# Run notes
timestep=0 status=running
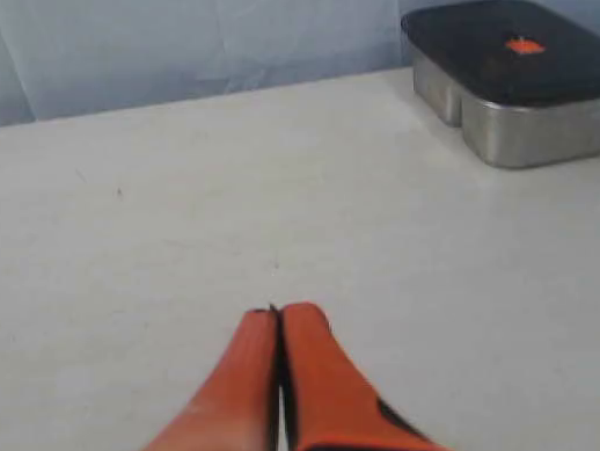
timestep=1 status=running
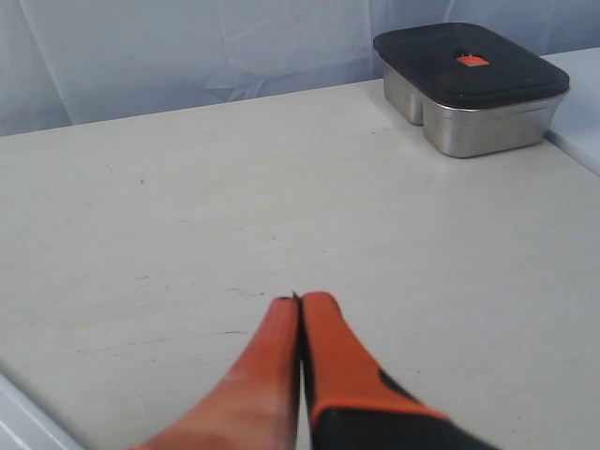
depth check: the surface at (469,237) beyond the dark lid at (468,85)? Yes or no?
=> no
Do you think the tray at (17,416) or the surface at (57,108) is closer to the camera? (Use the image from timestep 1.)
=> The tray at (17,416) is closer to the camera.
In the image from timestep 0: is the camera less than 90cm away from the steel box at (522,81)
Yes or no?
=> yes
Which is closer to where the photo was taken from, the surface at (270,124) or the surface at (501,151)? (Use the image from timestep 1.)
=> The surface at (501,151) is closer.
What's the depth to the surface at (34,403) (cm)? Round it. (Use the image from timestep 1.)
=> I'd say 31cm.
